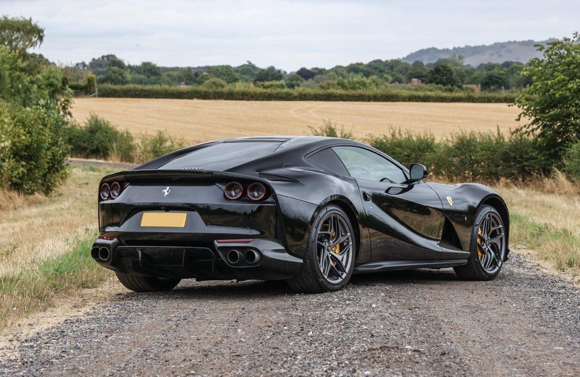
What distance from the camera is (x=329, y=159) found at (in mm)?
7080

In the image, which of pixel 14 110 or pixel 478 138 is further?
pixel 478 138

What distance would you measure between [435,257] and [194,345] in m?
3.46

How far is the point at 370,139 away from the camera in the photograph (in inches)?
1214

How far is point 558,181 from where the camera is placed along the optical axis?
22.4 m

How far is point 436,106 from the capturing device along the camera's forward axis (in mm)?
73613

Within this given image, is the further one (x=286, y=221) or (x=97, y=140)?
(x=97, y=140)

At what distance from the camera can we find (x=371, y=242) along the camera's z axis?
702 cm

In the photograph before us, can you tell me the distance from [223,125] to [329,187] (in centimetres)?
5349

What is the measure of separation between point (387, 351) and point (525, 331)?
1.28m

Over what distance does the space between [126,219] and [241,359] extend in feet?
7.57

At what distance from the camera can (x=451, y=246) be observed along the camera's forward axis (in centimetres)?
800

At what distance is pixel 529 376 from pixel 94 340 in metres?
2.77

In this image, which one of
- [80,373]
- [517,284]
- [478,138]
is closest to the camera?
[80,373]

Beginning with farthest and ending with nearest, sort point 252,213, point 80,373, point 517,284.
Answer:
point 517,284, point 252,213, point 80,373

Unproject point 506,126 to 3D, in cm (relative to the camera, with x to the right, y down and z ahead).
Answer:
(1459, -422, 5357)

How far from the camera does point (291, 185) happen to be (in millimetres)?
6368

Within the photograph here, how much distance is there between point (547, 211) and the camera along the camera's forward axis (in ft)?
50.7

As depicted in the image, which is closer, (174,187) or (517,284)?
(174,187)

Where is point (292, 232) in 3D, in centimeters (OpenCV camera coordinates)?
(2, 35, 625)

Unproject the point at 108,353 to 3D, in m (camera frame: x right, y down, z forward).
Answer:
(-1.11, 1.01, 4.91)

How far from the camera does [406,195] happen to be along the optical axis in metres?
7.56

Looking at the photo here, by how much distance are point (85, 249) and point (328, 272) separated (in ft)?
12.6
